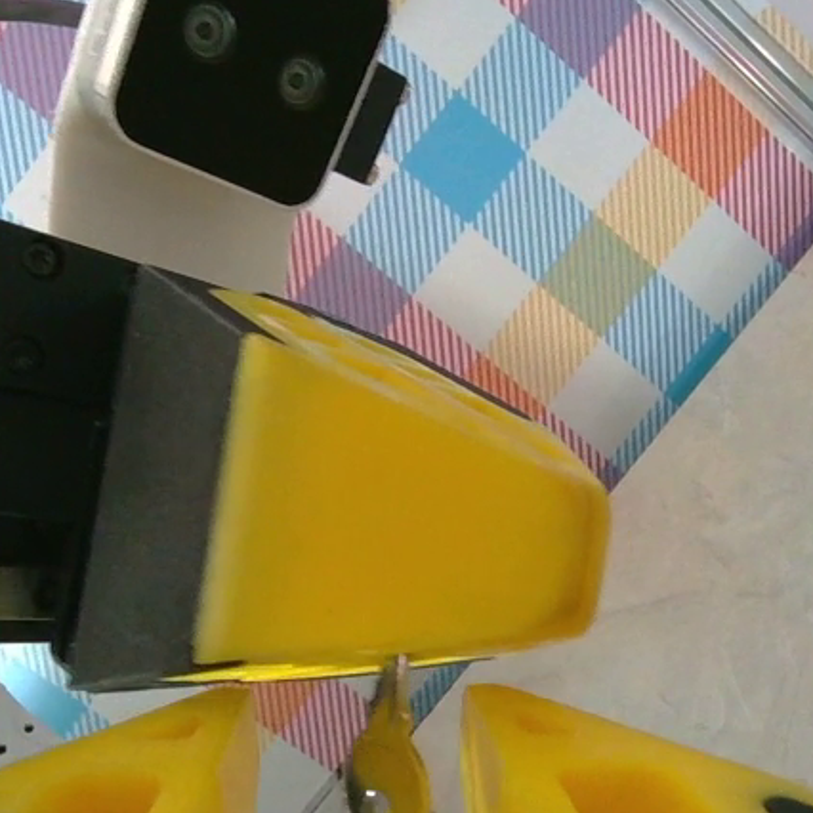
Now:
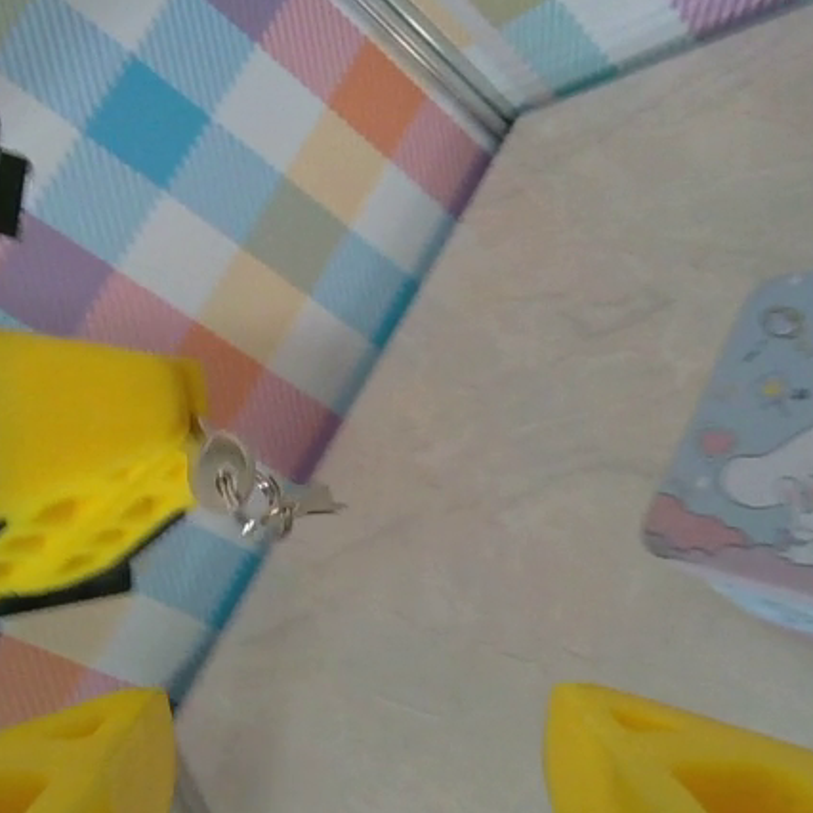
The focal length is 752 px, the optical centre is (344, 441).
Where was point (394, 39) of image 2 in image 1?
[738, 70]
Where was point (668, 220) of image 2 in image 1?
out of view
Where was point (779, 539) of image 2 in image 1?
out of view
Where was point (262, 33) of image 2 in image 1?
[591, 68]
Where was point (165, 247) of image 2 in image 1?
[462, 278]
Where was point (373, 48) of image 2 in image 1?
[711, 81]
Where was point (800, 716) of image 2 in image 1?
out of view
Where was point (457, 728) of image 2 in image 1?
out of view
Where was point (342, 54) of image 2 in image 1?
[675, 88]
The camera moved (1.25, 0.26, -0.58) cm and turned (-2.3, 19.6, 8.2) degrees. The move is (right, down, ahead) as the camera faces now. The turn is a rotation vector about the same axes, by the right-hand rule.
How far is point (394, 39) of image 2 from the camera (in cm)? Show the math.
In image 1: (738, 70)
Lens distortion: small
Corrected for the turn = (738, 70) rotated by (2.3, -19.6, -8.2) degrees = (403, 39)
Disparity in x = 403 - 394 = 9 px, too small to triangulate
Depth by eye ≈ 78.3 cm
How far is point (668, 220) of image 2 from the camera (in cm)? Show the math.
In image 1: out of view, so can't triangulate
Depth by eye ≈ 50.2 cm
